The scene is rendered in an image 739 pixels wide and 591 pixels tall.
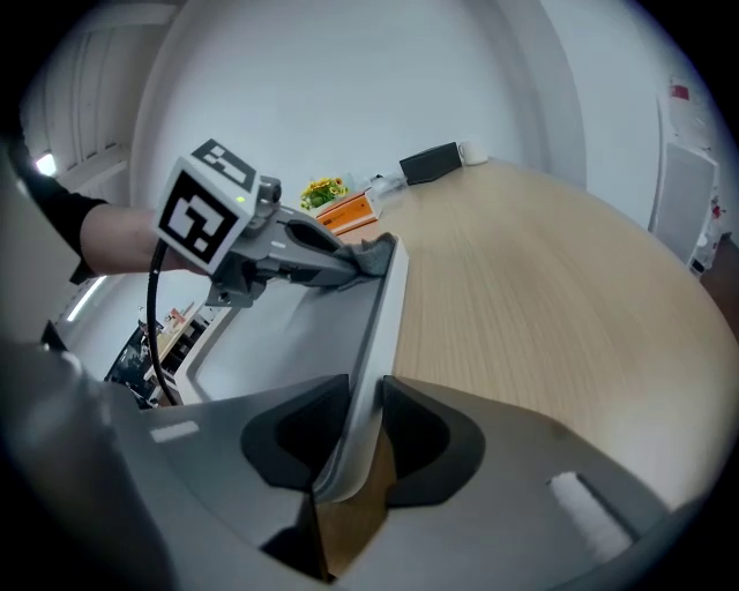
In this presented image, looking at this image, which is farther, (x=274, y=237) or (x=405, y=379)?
(x=274, y=237)

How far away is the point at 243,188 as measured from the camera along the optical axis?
0.097m

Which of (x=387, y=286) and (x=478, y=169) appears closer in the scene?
(x=387, y=286)

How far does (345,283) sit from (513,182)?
407mm

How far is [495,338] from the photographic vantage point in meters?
0.104

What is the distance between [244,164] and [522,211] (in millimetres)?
338

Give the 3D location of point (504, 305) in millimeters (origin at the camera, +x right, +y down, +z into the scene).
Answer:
(107, 10, 118)

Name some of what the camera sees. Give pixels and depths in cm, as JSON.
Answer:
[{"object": "cloth", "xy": [373, 256], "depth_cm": 18.4}]

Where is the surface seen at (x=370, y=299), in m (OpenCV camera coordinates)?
(0.001, 0.006, 0.170)

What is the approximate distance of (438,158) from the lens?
48.5 cm

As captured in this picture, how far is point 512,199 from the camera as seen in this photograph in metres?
0.226

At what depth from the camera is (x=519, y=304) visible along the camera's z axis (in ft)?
0.366

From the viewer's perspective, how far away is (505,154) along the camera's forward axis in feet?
1.735

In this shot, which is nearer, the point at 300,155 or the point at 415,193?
the point at 415,193

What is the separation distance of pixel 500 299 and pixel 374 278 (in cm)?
12.4

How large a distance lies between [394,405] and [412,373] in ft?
0.103

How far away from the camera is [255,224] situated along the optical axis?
122mm

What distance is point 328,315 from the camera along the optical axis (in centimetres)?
16.6
